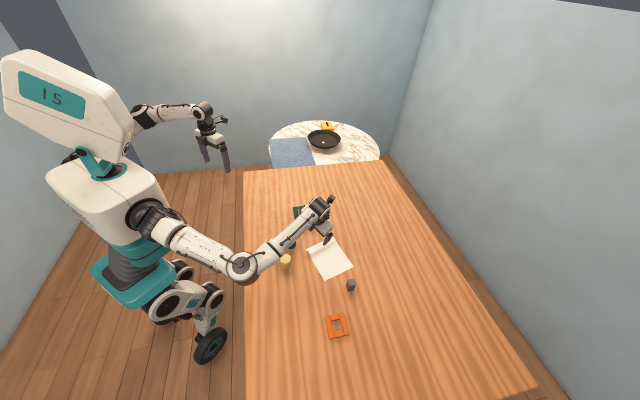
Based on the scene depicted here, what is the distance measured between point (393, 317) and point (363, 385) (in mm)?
273

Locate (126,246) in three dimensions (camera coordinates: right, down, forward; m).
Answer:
(-0.673, 0.162, 0.868)

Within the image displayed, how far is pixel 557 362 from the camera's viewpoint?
59.92 inches

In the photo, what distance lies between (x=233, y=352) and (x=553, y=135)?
227.0cm

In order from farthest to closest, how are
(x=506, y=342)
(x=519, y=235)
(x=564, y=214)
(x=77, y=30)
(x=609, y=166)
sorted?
(x=77, y=30)
(x=519, y=235)
(x=564, y=214)
(x=609, y=166)
(x=506, y=342)

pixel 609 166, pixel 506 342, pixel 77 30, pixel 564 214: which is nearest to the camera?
pixel 506 342

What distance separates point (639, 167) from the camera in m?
1.097

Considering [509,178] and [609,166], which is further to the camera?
[509,178]

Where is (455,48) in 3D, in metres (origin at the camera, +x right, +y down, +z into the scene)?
(1.092, -1.221, 2.011)

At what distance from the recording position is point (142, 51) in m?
1.974

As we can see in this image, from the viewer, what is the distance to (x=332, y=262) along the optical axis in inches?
46.59

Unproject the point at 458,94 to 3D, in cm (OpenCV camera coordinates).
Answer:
(112.9, -86.0, 203.5)

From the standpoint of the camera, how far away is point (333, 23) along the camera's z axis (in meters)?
2.133

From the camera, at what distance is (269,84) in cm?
235.4

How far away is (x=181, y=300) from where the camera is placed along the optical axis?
109.6cm

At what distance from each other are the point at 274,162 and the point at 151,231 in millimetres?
1086

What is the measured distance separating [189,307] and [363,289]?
2.640 ft

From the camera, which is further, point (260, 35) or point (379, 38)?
point (379, 38)

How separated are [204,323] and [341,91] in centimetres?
231.0

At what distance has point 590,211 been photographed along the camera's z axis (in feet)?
4.208

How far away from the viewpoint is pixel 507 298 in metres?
1.807

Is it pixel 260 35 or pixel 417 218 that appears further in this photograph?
pixel 260 35

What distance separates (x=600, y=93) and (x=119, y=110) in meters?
1.980
